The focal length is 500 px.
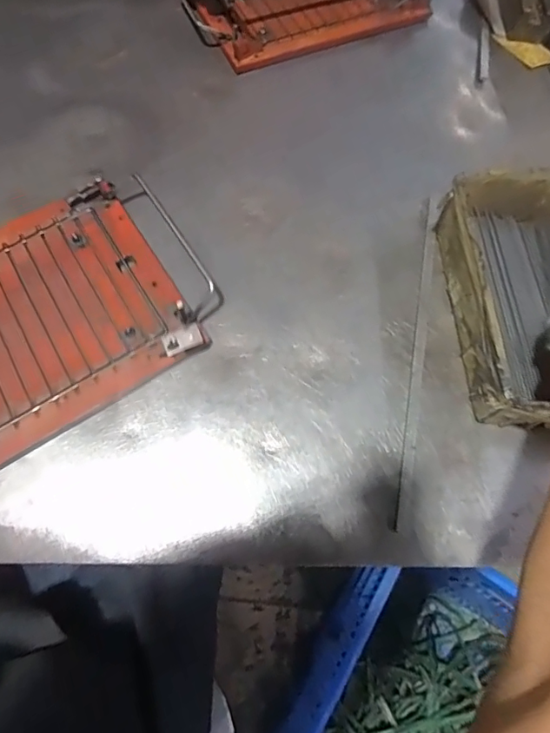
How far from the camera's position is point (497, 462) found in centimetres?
47.1

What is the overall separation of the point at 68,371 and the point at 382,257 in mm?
342

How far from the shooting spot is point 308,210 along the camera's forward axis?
55.2 cm

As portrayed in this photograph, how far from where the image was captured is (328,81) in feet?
2.058

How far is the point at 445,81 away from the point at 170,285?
0.464 m

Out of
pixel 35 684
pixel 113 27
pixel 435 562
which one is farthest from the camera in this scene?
pixel 113 27

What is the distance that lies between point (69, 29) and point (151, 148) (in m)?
0.304

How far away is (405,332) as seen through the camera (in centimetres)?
50.4

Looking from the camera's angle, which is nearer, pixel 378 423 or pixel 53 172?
pixel 378 423

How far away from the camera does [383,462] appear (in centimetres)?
46.3

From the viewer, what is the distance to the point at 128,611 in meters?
0.527

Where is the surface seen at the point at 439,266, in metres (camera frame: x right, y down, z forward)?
(0.169, -0.112, 0.530)

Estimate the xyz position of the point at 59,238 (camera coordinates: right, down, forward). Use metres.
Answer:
(-0.241, -0.146, 0.516)

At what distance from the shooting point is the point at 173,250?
0.523 meters

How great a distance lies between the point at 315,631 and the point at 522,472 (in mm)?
723

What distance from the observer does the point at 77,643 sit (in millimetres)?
457

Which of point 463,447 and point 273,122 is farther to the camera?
point 273,122

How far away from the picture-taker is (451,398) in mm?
487

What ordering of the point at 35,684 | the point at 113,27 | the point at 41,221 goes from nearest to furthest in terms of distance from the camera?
the point at 35,684 → the point at 41,221 → the point at 113,27

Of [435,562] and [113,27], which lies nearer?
[435,562]

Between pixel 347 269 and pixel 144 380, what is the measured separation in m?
0.239

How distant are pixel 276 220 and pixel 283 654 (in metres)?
0.853

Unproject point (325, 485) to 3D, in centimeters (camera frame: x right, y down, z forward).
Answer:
(4.0, 9.6, 45.6)
